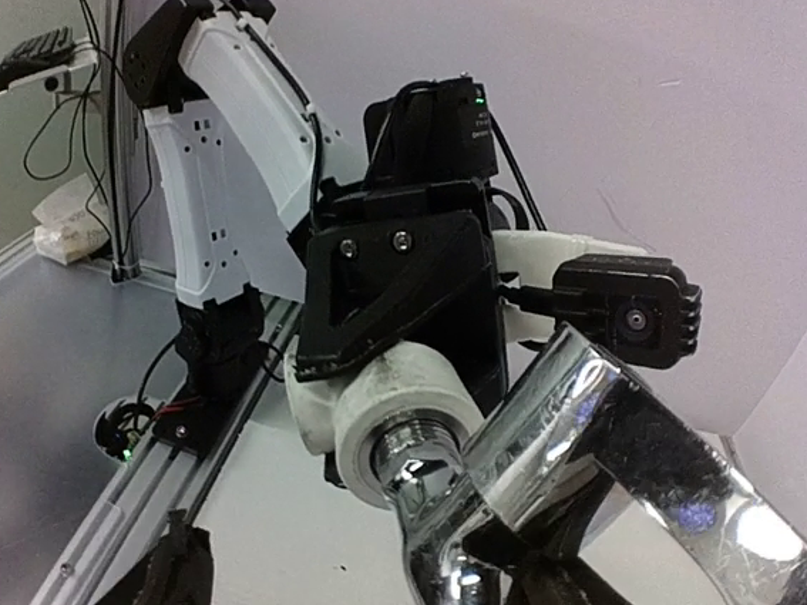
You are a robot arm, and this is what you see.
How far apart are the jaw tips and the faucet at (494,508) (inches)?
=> 1.3
